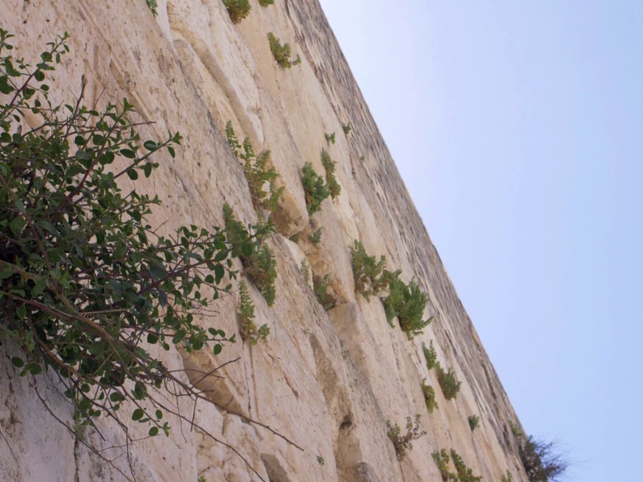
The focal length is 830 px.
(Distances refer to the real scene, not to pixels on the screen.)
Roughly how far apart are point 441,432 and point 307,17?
522cm

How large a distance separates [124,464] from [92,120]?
138cm

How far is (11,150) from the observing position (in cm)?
189

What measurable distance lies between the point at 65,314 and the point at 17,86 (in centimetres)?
113

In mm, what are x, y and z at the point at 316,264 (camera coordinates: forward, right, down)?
(6243, -38, 174)

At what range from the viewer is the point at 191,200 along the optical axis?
3851mm

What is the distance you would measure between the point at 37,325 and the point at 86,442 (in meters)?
0.46

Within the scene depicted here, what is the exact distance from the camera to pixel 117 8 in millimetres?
3861

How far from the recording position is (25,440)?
205 centimetres

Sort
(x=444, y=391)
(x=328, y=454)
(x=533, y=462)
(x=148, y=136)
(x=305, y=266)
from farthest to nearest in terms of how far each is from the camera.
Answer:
(x=533, y=462)
(x=444, y=391)
(x=305, y=266)
(x=328, y=454)
(x=148, y=136)

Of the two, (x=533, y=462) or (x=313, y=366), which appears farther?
(x=533, y=462)

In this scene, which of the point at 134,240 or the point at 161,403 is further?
the point at 161,403

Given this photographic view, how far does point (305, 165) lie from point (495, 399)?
25.8ft

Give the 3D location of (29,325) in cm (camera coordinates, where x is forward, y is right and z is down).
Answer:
(193, -68, 20)

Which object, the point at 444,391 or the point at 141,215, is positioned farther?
the point at 444,391

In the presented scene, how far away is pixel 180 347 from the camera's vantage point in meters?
3.30

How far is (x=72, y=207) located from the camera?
2015 mm

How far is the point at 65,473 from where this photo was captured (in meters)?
2.19

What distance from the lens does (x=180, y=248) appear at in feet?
7.19

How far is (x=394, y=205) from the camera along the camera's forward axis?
11760 mm

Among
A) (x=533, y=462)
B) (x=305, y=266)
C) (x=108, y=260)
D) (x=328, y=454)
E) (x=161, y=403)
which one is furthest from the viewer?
(x=533, y=462)

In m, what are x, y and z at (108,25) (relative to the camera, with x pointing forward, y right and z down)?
(3.70, -0.95, -0.96)

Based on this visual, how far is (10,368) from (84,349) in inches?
7.4
